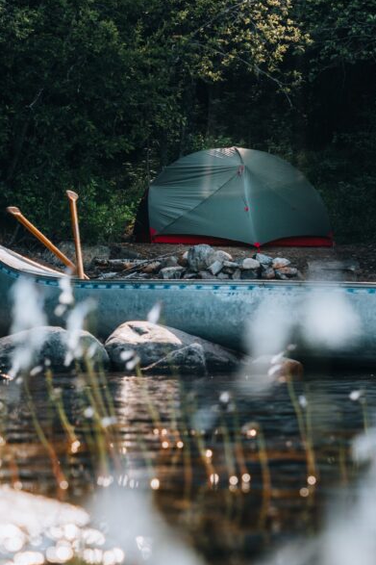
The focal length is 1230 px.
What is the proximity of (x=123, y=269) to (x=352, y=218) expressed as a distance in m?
6.58

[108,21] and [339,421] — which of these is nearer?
[339,421]

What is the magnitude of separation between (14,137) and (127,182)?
5.26 meters

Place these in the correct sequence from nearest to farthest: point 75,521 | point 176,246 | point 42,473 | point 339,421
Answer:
point 75,521 < point 42,473 < point 339,421 < point 176,246

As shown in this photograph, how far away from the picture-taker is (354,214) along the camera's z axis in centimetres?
2403

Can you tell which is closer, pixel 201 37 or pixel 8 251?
pixel 8 251

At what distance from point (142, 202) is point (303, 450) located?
14936 millimetres

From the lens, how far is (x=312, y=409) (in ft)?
31.1

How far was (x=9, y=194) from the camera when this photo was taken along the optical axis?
2122 cm

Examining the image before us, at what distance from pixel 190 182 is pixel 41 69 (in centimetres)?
329

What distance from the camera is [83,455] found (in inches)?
291

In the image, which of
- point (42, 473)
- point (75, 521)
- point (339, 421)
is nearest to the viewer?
point (75, 521)

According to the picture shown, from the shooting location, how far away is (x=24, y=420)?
885 cm

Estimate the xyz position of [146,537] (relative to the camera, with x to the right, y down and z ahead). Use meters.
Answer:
(-0.18, 1.13, 5.44)

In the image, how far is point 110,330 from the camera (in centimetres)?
1301

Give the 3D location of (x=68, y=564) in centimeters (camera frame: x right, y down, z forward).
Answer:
(-49, 115, 501)

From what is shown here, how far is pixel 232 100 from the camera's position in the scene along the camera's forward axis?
101 feet

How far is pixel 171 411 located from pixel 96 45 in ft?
42.9

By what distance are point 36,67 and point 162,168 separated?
13.7 ft

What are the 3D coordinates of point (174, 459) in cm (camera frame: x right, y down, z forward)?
(-8, 105, 729)

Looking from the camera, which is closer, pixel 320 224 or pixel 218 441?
pixel 218 441

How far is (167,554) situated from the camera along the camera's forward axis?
5.18 meters

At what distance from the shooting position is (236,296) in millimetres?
12549
